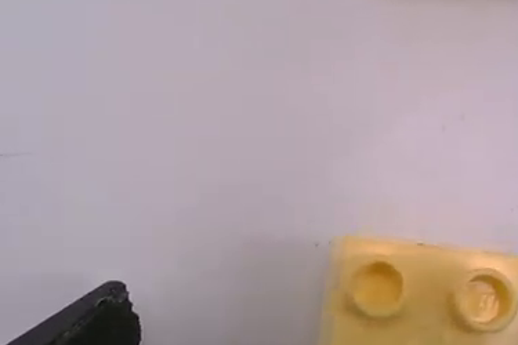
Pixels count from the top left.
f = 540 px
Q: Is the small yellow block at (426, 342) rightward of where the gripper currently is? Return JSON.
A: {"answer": true}
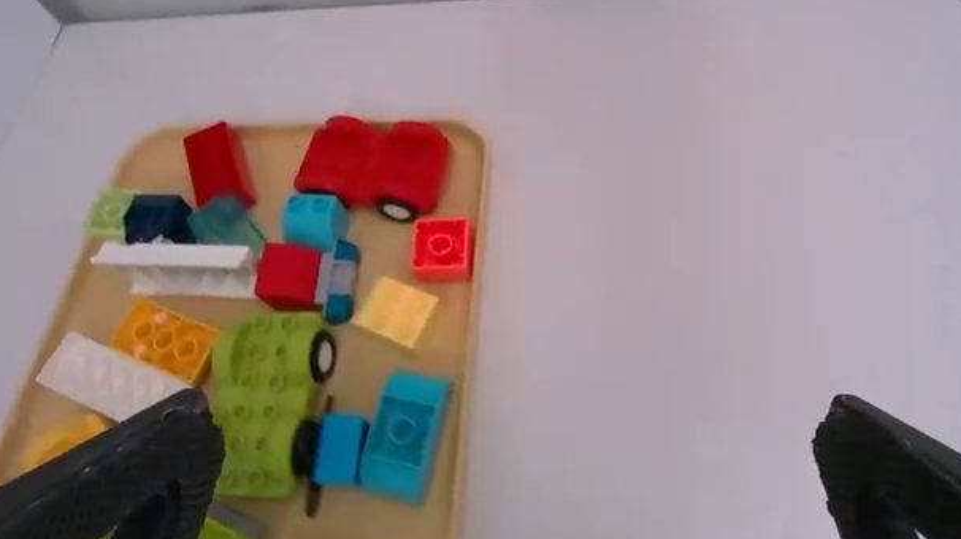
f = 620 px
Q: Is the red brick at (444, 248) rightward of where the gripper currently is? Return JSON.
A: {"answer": false}
